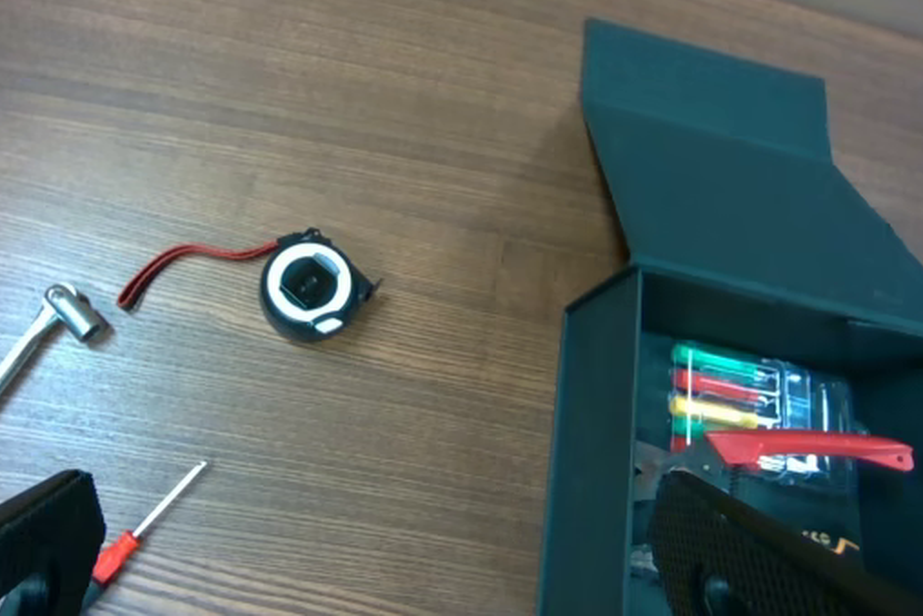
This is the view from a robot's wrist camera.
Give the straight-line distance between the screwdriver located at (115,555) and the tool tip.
248 mm.
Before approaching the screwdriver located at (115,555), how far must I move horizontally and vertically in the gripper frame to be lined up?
Left 129 mm, down 169 mm.
